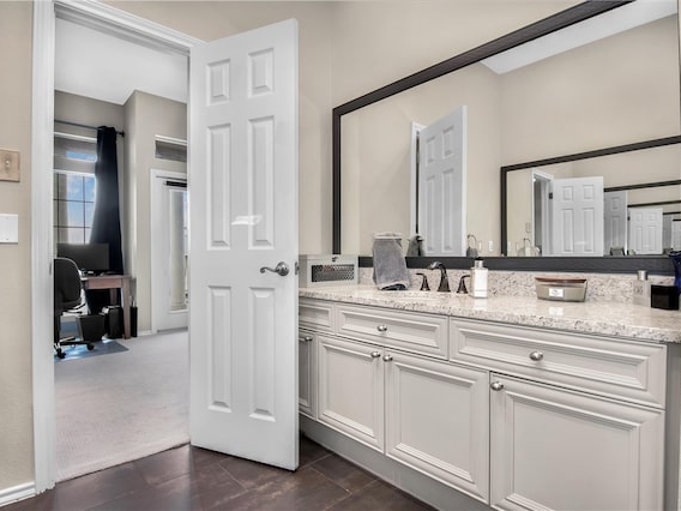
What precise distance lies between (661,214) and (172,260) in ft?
17.1

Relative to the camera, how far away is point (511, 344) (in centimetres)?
132

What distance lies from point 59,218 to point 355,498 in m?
5.43

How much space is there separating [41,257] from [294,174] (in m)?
1.22

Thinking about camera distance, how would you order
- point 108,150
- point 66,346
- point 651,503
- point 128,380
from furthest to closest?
point 108,150 → point 66,346 → point 128,380 → point 651,503

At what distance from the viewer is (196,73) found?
6.87 ft

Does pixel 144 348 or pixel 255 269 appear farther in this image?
pixel 144 348

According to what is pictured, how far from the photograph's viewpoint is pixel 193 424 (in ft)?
6.90

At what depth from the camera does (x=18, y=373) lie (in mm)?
1646

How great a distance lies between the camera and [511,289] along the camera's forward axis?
1891 millimetres

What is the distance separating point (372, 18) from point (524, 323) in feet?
7.46

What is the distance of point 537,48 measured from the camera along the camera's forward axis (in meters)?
1.83

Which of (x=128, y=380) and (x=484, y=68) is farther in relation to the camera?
(x=128, y=380)

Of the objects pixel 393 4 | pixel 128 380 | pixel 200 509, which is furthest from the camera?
pixel 128 380

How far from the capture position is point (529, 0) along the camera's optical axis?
1833 mm

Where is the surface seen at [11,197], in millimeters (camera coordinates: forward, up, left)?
(1631, 256, 1449)

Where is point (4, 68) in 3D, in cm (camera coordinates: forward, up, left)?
(161, 81, 146)

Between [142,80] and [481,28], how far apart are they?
4162 millimetres

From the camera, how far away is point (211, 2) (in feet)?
7.39

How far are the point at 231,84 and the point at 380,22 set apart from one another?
1.18 metres

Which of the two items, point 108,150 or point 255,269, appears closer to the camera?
point 255,269

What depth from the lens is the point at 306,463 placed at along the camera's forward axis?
1934 millimetres

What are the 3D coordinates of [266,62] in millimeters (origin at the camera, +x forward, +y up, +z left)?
(1915, 984, 377)
